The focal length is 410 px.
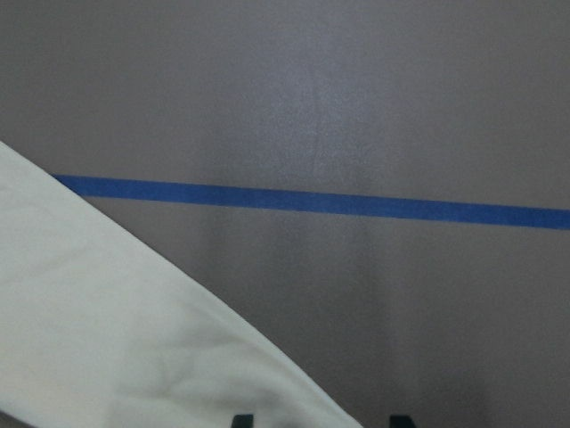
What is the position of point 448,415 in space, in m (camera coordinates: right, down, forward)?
(0.064, 0.080, 0.162)

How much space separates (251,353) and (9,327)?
0.338 feet

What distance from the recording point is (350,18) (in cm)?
23.7

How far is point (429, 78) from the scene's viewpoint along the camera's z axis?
0.222 m

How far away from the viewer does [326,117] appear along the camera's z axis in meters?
0.213

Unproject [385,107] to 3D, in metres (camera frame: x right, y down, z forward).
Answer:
(0.052, -0.055, 0.215)

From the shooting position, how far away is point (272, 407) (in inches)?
6.42

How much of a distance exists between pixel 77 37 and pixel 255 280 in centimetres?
17.3

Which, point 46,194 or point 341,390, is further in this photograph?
point 46,194

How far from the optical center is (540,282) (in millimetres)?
182

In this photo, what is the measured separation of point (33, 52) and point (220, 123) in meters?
0.117

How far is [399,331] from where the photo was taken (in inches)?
6.86

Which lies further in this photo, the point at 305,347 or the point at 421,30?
the point at 421,30

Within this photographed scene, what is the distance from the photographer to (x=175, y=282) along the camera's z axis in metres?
0.180

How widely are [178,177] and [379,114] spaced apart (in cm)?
10.7

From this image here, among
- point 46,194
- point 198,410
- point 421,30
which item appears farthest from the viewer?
point 421,30

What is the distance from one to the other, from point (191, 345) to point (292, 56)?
6.21 inches

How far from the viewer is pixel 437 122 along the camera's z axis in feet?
0.695

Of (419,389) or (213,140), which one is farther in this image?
(213,140)

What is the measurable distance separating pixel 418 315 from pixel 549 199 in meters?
0.088

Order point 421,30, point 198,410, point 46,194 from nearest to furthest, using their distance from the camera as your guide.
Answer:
point 198,410 → point 46,194 → point 421,30

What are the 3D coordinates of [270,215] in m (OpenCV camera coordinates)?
(-0.007, 0.001, 0.193)

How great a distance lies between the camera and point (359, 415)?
16.2cm
